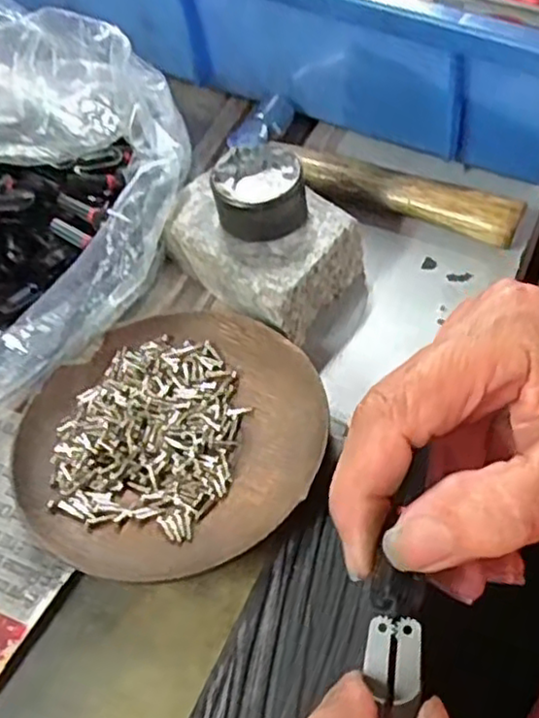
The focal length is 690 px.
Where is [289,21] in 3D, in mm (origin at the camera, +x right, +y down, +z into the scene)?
(13, -154, 348)

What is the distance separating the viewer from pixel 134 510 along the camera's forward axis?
250 millimetres

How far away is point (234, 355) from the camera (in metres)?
0.286

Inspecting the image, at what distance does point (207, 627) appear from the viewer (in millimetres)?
229

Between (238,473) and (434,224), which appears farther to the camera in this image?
(434,224)

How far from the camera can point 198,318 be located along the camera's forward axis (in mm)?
295

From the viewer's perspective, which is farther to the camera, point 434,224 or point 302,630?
point 434,224

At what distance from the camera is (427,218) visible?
332 millimetres

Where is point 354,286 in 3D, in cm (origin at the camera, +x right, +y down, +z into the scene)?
(4.1, -3.1, 32.2)

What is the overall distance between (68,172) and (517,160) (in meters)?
0.212

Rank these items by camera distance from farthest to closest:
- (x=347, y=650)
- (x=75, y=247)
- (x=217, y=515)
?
(x=75, y=247) → (x=217, y=515) → (x=347, y=650)

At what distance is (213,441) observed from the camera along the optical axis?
26.4 centimetres

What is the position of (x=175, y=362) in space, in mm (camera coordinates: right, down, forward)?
(-36, 4, 288)

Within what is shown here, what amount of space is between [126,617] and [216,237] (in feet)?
0.525

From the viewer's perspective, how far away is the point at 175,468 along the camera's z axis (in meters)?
0.259

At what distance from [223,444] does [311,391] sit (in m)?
0.039

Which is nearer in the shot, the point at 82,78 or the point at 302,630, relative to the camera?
the point at 302,630

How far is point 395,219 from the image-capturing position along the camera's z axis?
33.9cm

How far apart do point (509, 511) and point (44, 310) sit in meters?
0.216

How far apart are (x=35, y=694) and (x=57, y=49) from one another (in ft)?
0.892

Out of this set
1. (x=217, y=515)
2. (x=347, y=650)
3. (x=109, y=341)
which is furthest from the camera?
(x=109, y=341)

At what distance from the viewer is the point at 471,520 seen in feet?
0.493

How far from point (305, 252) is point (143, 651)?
0.167 meters
